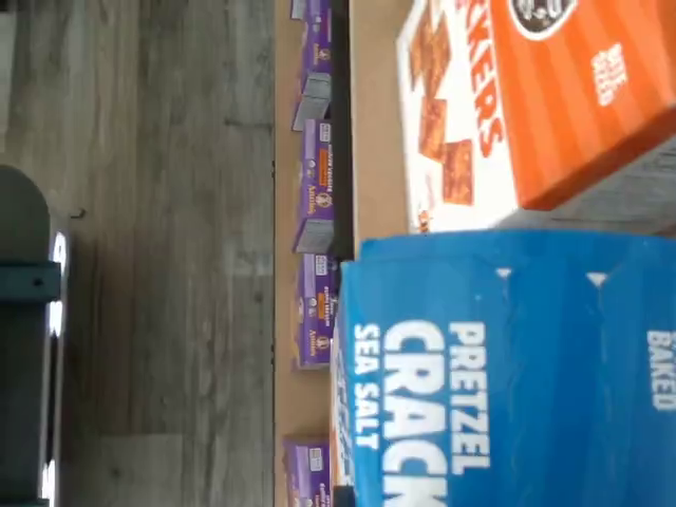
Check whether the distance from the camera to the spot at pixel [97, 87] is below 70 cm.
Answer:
nope
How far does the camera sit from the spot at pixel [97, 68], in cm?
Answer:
108.9 cm
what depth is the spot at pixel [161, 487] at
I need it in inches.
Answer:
37.8 in
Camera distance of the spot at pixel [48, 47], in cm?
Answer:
108.2 cm
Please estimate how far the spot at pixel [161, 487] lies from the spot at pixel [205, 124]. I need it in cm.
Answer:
59.5 cm
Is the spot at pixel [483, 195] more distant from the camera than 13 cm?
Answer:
yep
